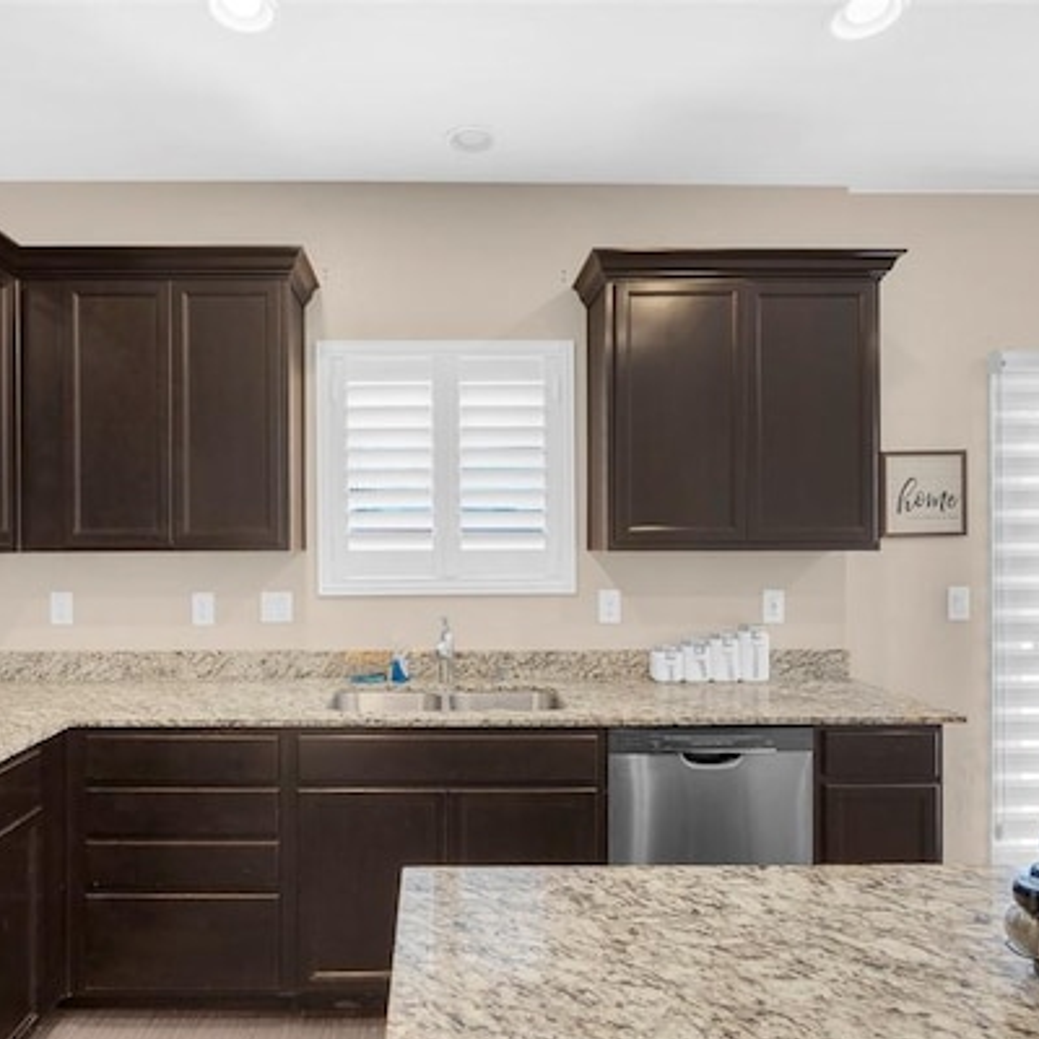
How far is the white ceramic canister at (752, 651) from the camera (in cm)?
318.8
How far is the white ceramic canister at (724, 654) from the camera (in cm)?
319.9
